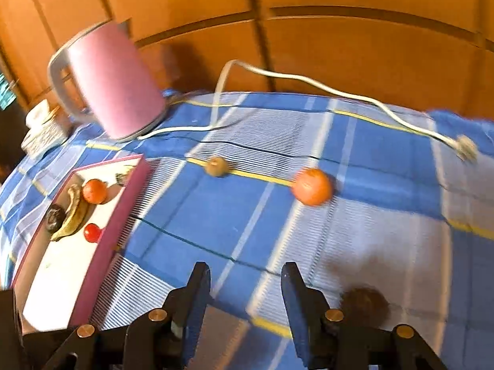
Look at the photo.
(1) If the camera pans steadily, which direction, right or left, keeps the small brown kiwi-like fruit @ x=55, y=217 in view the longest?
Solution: left
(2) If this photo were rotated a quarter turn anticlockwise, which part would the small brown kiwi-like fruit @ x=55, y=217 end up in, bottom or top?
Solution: bottom
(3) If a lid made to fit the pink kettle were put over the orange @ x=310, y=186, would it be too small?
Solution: no
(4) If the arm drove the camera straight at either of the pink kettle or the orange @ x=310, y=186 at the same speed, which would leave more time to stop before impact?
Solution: the pink kettle
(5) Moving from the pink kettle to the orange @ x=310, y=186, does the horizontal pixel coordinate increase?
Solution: yes
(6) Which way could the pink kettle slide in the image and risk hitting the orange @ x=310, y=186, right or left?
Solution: right
